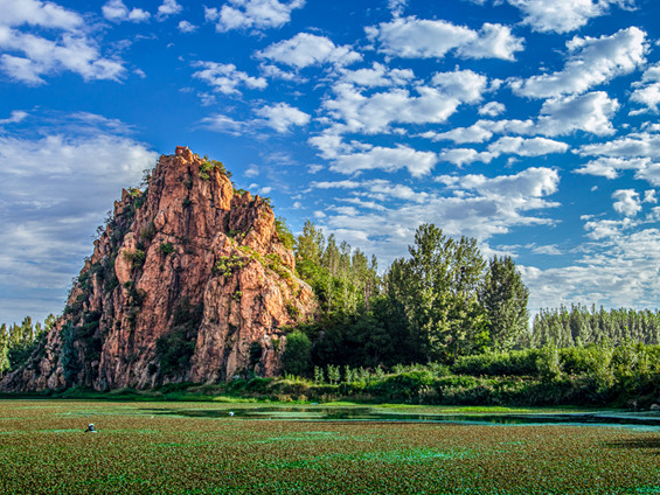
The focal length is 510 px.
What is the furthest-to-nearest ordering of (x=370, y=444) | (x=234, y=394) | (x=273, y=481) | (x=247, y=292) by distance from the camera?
(x=247, y=292) → (x=234, y=394) → (x=370, y=444) → (x=273, y=481)

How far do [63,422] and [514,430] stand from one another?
890 inches

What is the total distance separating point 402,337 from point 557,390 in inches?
1076

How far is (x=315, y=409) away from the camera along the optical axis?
3923cm

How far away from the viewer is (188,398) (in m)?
58.8

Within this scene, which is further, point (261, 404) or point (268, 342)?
point (268, 342)

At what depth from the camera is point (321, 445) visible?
17.3m

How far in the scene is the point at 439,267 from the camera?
213 feet

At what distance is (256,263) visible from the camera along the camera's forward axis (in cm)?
7242

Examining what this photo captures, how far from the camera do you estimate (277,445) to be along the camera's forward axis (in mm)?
17373

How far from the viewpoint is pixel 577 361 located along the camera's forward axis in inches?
1719

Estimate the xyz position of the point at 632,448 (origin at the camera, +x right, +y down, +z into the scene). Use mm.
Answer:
(9500, 6357, 16201)

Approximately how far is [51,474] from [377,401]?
3675 centimetres

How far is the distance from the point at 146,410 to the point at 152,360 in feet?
130

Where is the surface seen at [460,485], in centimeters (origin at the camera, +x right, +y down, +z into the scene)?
(285, 521, 1123)

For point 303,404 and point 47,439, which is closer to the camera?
point 47,439

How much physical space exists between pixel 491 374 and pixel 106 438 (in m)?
39.4

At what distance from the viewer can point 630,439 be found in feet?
60.8

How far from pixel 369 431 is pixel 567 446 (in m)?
8.10

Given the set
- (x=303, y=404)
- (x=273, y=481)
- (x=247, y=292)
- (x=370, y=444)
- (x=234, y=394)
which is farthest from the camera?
(x=247, y=292)

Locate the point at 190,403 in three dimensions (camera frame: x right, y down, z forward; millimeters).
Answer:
(-14076, 15852, 51757)

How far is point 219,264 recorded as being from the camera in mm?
72563

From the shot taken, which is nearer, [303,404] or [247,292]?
[303,404]
